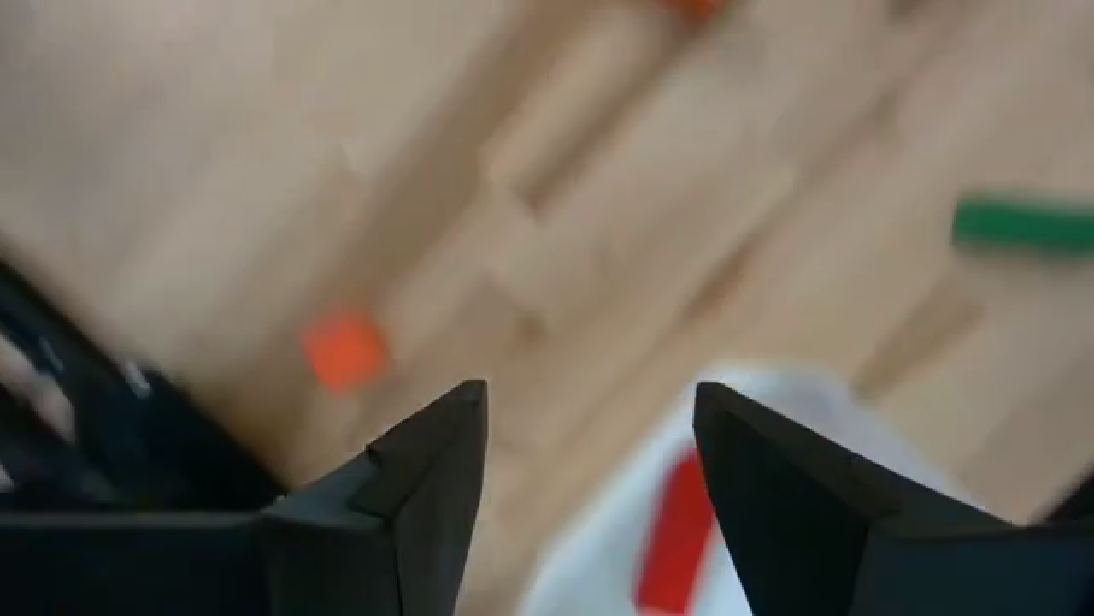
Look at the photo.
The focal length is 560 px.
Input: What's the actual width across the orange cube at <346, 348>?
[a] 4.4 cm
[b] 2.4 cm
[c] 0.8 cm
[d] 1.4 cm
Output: a
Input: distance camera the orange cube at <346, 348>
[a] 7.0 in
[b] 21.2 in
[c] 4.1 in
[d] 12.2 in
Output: d
